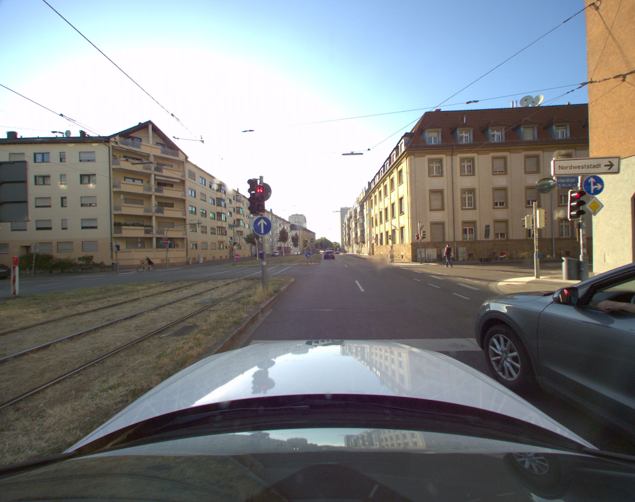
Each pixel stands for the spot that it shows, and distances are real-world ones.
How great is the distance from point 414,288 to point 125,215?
36042 mm

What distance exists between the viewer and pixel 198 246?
3906 cm

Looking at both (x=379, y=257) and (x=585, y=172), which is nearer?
(x=585, y=172)

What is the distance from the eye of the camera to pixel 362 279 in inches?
464

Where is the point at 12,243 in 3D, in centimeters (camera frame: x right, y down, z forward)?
(-3844, -81, 2955)

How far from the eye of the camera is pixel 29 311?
6271 millimetres

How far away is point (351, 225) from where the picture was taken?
252ft

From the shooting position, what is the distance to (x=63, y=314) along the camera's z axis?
6.06 m

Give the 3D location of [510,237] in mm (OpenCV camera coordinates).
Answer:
(19589, -1237, 24697)

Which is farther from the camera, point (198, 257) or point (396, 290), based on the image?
point (198, 257)

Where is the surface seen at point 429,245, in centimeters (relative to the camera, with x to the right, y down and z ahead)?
(1122, -37, 2484)

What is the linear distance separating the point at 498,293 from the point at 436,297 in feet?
15.3

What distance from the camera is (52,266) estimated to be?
26099 millimetres

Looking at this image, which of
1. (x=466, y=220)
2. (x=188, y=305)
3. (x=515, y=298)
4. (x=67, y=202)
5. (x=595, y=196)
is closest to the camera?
(x=515, y=298)

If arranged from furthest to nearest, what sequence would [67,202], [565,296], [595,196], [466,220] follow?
[67,202] > [466,220] > [595,196] > [565,296]

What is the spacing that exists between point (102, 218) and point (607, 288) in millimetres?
40897

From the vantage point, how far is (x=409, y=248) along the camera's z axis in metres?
25.4

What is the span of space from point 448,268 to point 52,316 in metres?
18.7

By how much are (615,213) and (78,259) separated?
41.6 m

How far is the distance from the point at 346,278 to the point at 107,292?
10132 millimetres

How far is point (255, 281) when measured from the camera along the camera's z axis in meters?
11.9

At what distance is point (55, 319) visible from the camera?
544 centimetres

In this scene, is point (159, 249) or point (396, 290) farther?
point (159, 249)
